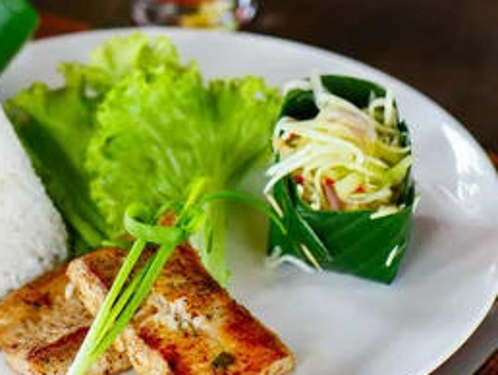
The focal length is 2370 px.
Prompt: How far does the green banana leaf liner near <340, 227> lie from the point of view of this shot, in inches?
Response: 34.1 inches.

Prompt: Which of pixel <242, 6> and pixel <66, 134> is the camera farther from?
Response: Pixel <242, 6>.

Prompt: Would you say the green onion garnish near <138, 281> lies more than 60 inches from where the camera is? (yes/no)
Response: No.

